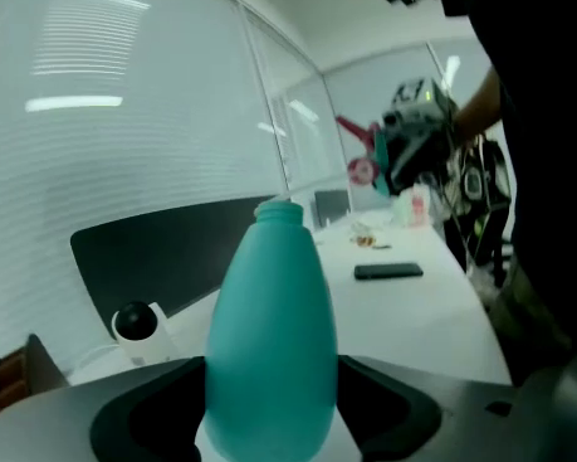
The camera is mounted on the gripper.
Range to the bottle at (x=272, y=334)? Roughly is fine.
65 mm
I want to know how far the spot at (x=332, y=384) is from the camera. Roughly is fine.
68 mm
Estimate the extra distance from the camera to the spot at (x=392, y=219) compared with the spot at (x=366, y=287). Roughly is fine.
577 mm
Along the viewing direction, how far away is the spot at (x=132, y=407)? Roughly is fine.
26 mm
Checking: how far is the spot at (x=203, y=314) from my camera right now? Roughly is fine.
373 mm
